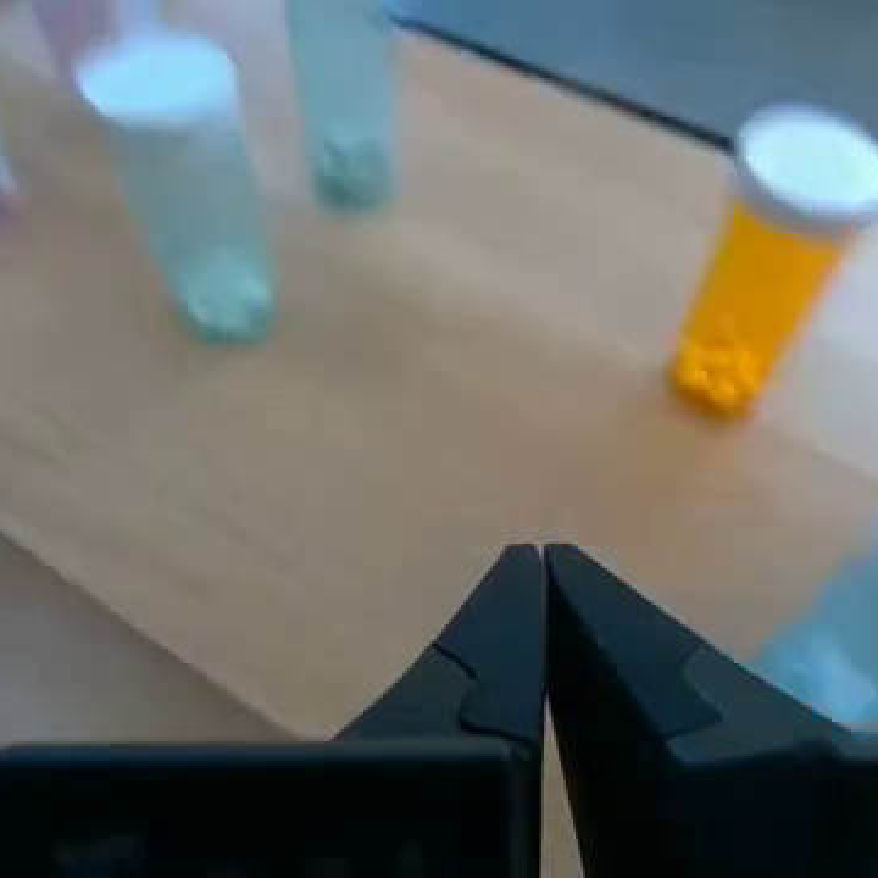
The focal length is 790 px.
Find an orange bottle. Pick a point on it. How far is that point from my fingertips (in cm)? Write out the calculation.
Where the fingertips would meet: pixel (552, 574), depth: about 10.9 cm
Orange bottle: pixel (815, 171), depth: about 13.3 cm
Forward = object depth - fingertip depth = 13.3 - 10.9 = 2.4 cm
Right of the fingertips: about 4.7 cm
Down from the fingertips: about -6.4 cm
Total distance = sqrt(forward^2 + right^2 + down^2) = sqrt(2.4^2 + 4.7^2 + (-6.4)^2) = 8.3 cm
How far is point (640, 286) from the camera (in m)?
0.204
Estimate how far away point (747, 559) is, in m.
0.163
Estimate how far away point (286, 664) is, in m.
0.145
